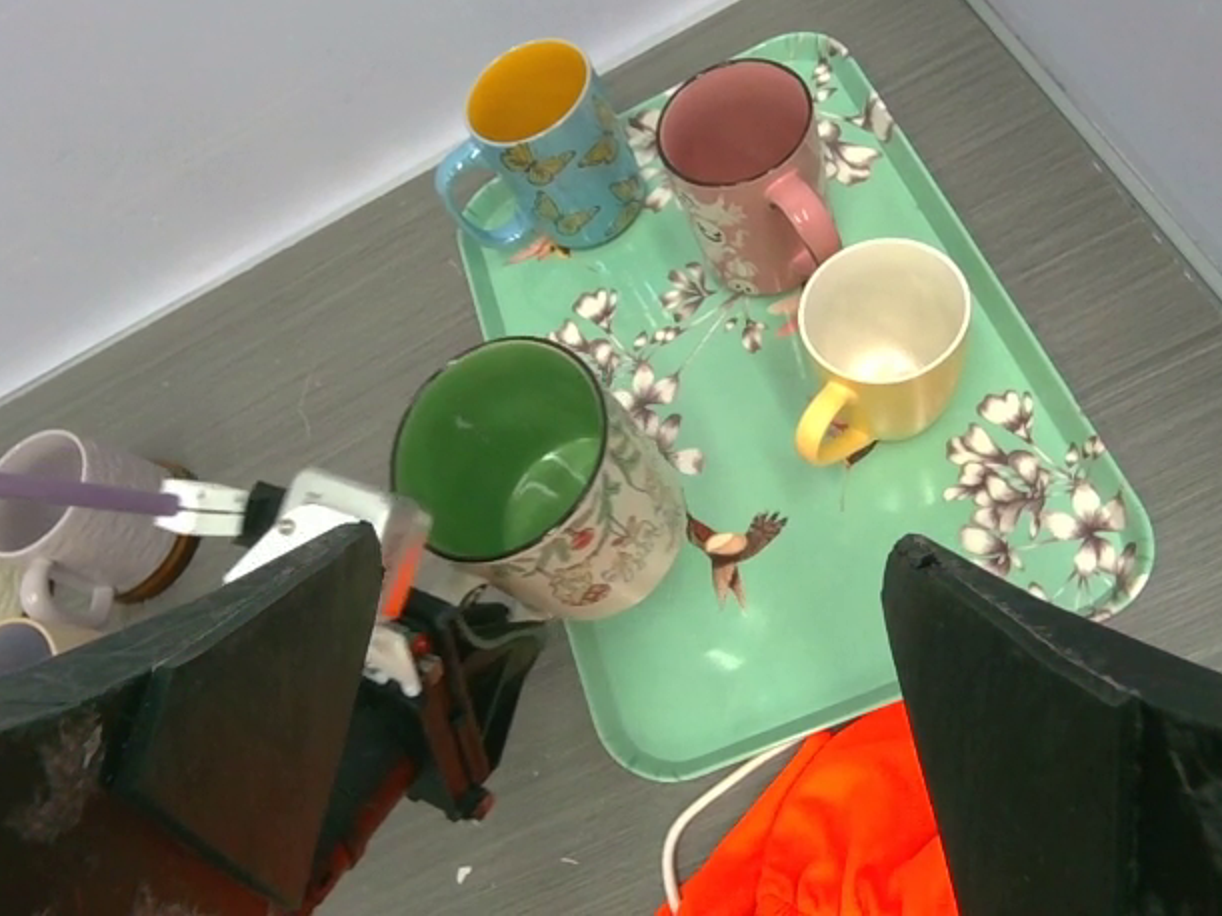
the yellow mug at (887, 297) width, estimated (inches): 3.1
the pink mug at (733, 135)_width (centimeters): 7.6
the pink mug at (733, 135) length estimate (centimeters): 13.8
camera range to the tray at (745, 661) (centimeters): 47.9
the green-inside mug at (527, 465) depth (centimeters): 44.5
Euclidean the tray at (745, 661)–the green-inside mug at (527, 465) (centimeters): 16.3
